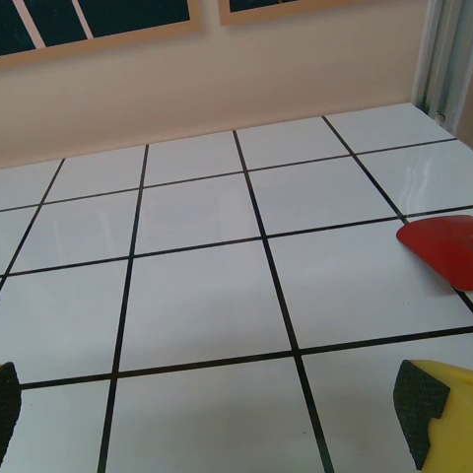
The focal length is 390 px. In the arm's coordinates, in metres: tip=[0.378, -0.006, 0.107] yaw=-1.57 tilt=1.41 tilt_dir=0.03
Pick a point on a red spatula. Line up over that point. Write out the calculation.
Red spatula: pixel (466, 248)
Going straight down, the gripper lands: below the image
Gap right in the image ≈ 0.142 m
Gap up in the image ≈ 0.122 m
Image right, in the arm's axes = (cos(yaw), sin(yaw)) = (cos(-1.57), sin(-1.57)) = (0.001, -1.000)
Image up, in the arm's axes = (-sin(yaw), cos(yaw)) = (1.000, 0.001)
Move = gap right × image right + gap up × image up = 0.142 × (0.001, -1.000) + 0.122 × (1.000, 0.001) = (0.122, -0.142) m
New position = tip + move = (0.378, -0.006) + (0.122, -0.142) = (0.500, -0.148) m
Distance to move = √(0.122² + (-0.142)²) = 0.187 m
Already lined up (within 0.02 m)? 0.187 ≥ 0.02, so no
